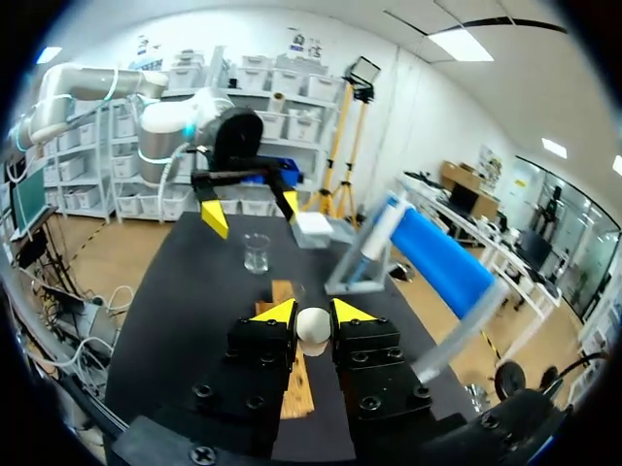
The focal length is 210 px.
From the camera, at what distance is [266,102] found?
180.5 cm

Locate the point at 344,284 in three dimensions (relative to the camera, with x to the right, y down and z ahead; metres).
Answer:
(0.074, 0.146, 0.505)

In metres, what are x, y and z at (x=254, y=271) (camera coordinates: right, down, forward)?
(-0.155, 0.111, 0.496)

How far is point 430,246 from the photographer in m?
0.271

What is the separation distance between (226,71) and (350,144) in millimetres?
1692

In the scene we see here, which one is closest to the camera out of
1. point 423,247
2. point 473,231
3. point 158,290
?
point 423,247

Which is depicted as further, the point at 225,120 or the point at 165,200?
the point at 165,200

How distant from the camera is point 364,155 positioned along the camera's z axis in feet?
8.106

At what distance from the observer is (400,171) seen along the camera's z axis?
2.723 meters

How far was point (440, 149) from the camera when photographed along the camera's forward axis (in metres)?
2.677

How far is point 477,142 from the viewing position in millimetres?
2738

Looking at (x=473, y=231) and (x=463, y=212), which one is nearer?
(x=473, y=231)

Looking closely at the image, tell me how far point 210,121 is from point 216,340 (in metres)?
0.384

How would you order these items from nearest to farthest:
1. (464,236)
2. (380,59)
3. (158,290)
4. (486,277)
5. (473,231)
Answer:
1. (486,277)
2. (158,290)
3. (473,231)
4. (380,59)
5. (464,236)

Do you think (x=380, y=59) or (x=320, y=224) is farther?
(x=380, y=59)

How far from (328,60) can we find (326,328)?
2.599m

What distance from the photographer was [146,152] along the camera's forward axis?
10.70 inches

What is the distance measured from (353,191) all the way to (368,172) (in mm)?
338

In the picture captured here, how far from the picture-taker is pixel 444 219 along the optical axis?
2.848 meters

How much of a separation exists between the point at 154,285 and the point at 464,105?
4.169 metres

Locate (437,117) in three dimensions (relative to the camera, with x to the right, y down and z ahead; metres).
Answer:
(1.873, -1.676, 2.397)

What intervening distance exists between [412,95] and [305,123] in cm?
178.3

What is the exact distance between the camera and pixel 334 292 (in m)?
0.487
